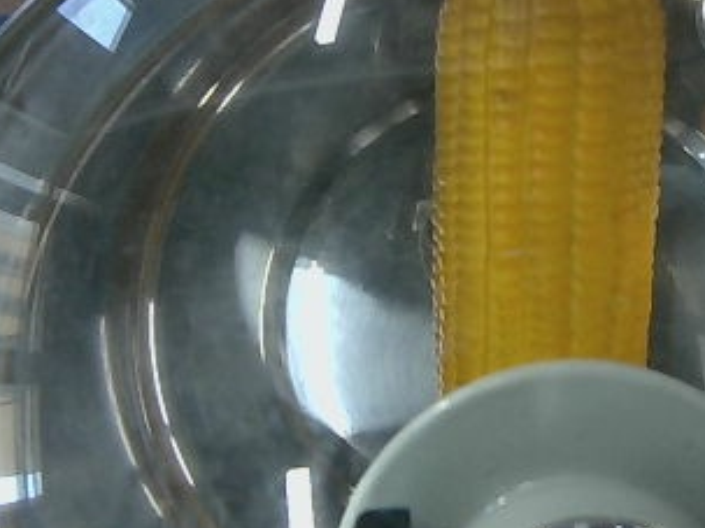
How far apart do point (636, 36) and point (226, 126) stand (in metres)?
0.09

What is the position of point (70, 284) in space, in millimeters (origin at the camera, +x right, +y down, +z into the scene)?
(-55, 4, 223)

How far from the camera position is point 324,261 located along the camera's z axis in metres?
0.29

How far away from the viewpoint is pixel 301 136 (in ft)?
0.88

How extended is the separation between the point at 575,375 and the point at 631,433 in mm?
11

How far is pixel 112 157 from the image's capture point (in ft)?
0.68

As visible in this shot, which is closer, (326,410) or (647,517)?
(647,517)

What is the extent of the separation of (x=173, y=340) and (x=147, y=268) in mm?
30

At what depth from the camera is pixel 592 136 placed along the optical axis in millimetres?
211

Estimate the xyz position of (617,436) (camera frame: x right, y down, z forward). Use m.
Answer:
(0.038, 0.025, 0.153)

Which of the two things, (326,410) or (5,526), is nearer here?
(5,526)

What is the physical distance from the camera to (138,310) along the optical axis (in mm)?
257

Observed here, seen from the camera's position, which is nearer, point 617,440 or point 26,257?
point 617,440

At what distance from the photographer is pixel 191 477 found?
287 mm

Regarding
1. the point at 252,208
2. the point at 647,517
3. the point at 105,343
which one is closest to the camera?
the point at 647,517

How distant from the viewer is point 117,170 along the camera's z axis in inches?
8.37

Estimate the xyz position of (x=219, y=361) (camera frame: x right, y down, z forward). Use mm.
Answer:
(-33, 25, 287)

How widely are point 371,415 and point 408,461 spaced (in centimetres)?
14.6

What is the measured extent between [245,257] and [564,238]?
9.5 centimetres

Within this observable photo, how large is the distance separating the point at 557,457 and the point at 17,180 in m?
0.10

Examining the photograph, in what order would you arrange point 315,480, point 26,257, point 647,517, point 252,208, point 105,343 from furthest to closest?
point 315,480, point 252,208, point 105,343, point 26,257, point 647,517

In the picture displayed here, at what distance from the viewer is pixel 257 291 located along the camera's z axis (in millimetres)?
288

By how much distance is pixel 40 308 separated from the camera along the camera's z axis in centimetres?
21.8
